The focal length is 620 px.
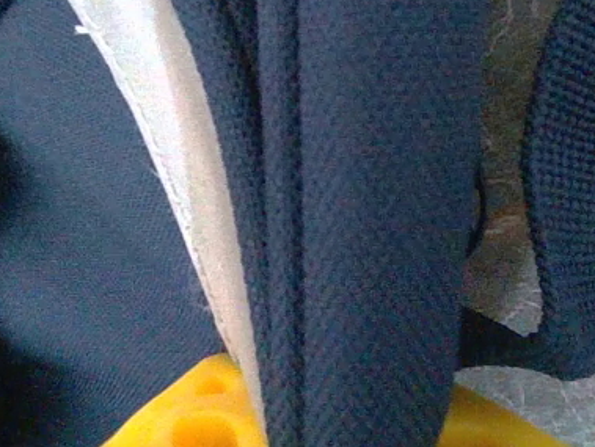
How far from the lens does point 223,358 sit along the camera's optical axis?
8.9cm

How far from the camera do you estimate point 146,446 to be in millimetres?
71

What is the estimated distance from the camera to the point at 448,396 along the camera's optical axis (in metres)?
0.062

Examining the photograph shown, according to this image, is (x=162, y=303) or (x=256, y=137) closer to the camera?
(x=256, y=137)

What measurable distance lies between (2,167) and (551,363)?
0.368 feet

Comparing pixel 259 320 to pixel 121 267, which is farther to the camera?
pixel 121 267

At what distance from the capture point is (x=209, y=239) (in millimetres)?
77

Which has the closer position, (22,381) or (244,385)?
(244,385)

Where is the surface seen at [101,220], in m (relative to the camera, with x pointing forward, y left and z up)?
(0.114, 0.035, 0.001)

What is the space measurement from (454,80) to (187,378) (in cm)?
5.4

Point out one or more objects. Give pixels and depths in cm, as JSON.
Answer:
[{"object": "dark woven strap", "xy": [368, 109], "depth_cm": 5.4}]

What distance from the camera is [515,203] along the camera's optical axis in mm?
107

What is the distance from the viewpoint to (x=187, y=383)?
3.30 inches

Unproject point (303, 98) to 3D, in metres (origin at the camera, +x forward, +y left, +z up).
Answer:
(0.056, -0.001, 0.012)

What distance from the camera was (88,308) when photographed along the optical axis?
0.414 feet

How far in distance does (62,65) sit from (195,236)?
0.047 metres

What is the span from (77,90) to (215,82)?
4.7 cm

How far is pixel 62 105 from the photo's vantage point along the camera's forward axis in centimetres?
11.0
